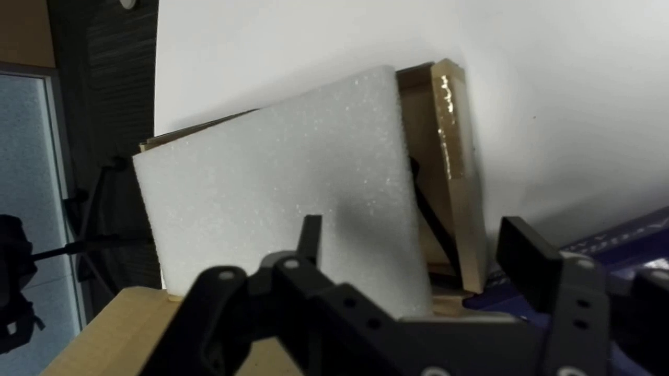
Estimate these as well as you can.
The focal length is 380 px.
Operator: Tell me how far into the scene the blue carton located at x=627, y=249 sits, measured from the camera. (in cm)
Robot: 16.6 cm
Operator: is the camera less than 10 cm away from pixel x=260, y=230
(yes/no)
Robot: no
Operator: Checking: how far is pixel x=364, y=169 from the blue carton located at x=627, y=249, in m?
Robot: 0.120 m
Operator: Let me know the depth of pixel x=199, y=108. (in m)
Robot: 0.342 m
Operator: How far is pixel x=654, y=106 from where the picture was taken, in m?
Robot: 0.186 m
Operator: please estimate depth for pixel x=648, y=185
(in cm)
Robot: 19.1 cm
